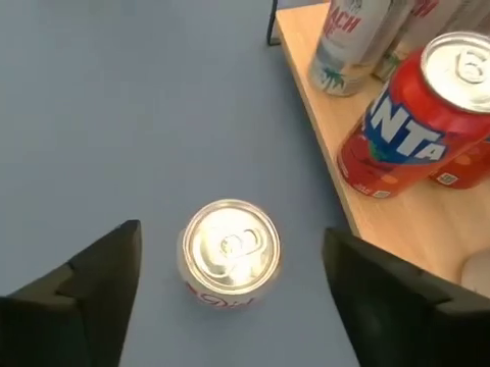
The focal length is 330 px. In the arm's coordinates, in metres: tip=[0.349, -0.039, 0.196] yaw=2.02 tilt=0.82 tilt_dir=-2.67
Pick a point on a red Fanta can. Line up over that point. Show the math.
Red Fanta can: at (428, 112)
Going straight down, the gripper lands at: (227, 285)
Error right in the image ≈ 0.113 m
Error up in the image ≈ 0.088 m
Image right, in the arm's axes = (cos(yaw), sin(yaw)) = (cos(2.02), sin(2.02)) = (-0.434, 0.901)
Image up, in the arm's axes = (-sin(yaw), cos(yaw)) = (-0.901, -0.434)
Move = error right * image right + error up * image up = 0.113 * (-0.434, 0.901) + 0.088 * (-0.901, -0.434) = (-0.128, 0.064) m
Goal = tip + move = (0.349, -0.039) + (-0.128, 0.064) = (0.221, 0.025) m
Length of the move = sqrt((-0.128)^2 + 0.064^2) = 0.143 m
Lined up before moving (within 0.02 m)? 0.143 >= 0.02, so no
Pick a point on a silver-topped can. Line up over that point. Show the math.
Silver-topped can: at (231, 253)
Going straight down, the gripper lands at: (227, 285)
Error right in the image ≈ 0.002 m
Error up in the image ≈ 0.017 m
Image right, in the arm's axes = (cos(yaw), sin(yaw)) = (cos(2.02), sin(2.02)) = (-0.434, 0.901)
Image up, in the arm's axes = (-sin(yaw), cos(yaw)) = (-0.901, -0.434)
Move = error right * image right + error up * image up = 0.002 * (-0.434, 0.901) + 0.017 * (-0.901, -0.434) = (-0.016, -0.006) m
Goal = tip + move = (0.349, -0.039) + (-0.016, -0.006) = (0.333, -0.045) m
Length of the move = sqrt((-0.016)^2 + (-0.006)^2) = 0.017 m
Lined up before moving (within 0.02 m)? 0.017 < 0.02, so yes
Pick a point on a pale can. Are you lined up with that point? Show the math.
Pale can: at (355, 41)
Going straight down, the gripper lands at: (227, 285)
Error right in the image ≈ 0.110 m
Error up in the image ≈ 0.197 m
Image right, in the arm's axes = (cos(yaw), sin(yaw)) = (cos(2.02), sin(2.02)) = (-0.434, 0.901)
Image up, in the arm's axes = (-sin(yaw), cos(yaw)) = (-0.901, -0.434)
Move = error right * image right + error up * image up = 0.110 * (-0.434, 0.901) + 0.197 * (-0.901, -0.434) = (-0.225, 0.014) m
Goal = tip + move = (0.349, -0.039) + (-0.225, 0.014) = (0.124, -0.025) m
Length of the move = sqrt((-0.225)^2 + 0.014^2) = 0.225 m
Lined up (within 0.02 m)? 0.225 >= 0.02, so no
